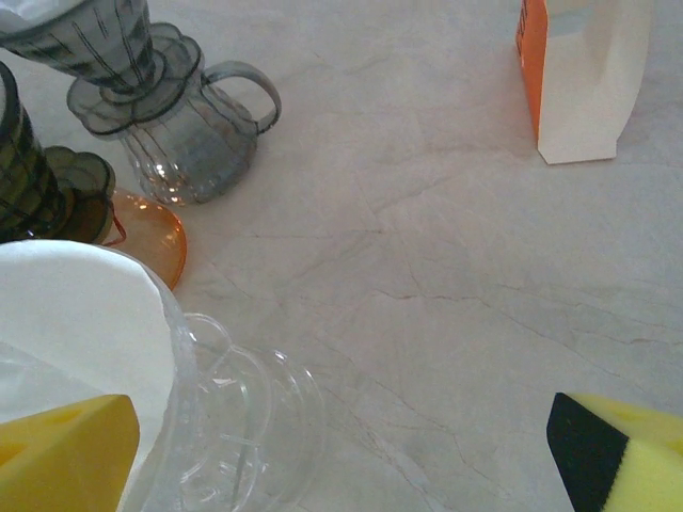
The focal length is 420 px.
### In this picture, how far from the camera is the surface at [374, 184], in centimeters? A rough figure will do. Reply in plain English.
The camera is separated from the surface at [374, 184] by 33 centimeters.

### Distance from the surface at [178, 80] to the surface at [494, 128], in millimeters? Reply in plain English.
The surface at [178, 80] lies at a distance from the surface at [494, 128] of about 233 millimeters.

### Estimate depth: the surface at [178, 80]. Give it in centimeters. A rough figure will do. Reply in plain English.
The surface at [178, 80] appears at a camera distance of 27 centimeters.

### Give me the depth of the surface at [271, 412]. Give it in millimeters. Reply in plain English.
The z-distance from the camera to the surface at [271, 412] is 273 millimeters.

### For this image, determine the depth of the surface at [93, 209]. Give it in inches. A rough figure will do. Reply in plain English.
Seen from the camera, the surface at [93, 209] lies at a depth of 10 inches.

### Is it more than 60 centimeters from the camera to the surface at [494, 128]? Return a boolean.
False

